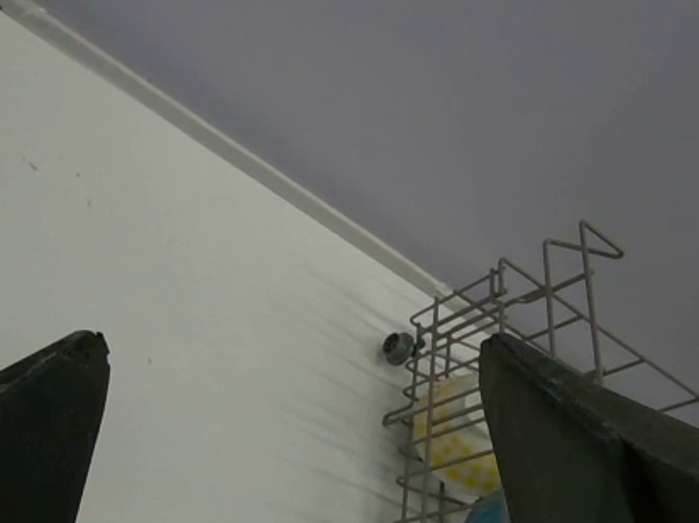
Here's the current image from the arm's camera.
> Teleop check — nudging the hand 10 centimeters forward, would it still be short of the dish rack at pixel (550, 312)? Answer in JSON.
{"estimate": true}
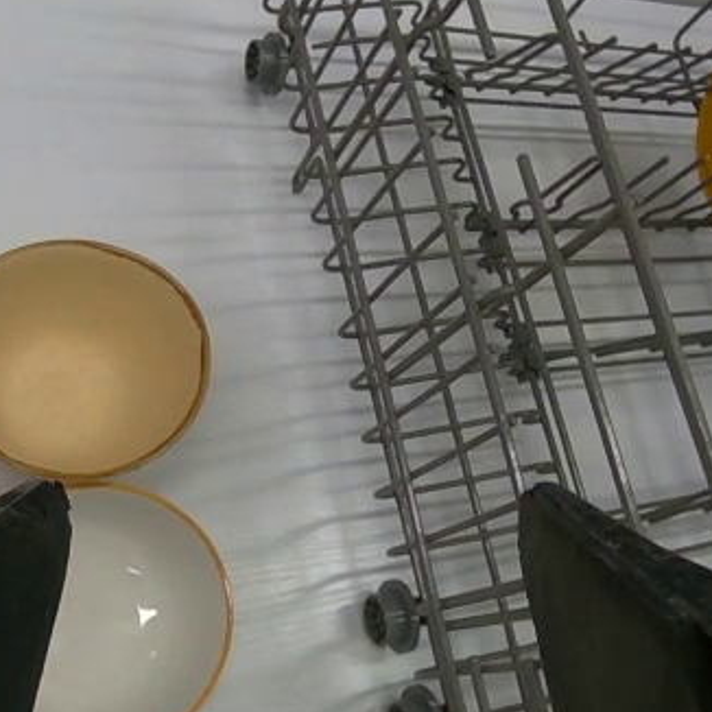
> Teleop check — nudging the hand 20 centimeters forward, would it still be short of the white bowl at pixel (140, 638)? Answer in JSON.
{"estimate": false}
